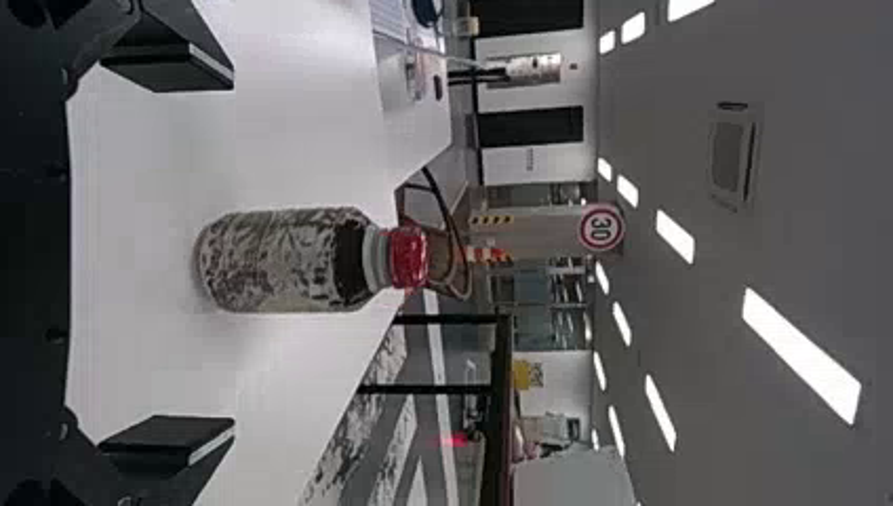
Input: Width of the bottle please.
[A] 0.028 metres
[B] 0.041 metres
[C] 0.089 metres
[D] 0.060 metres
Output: D
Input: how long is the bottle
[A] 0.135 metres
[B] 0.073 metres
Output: A
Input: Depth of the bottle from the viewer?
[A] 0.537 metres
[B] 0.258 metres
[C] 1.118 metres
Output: B
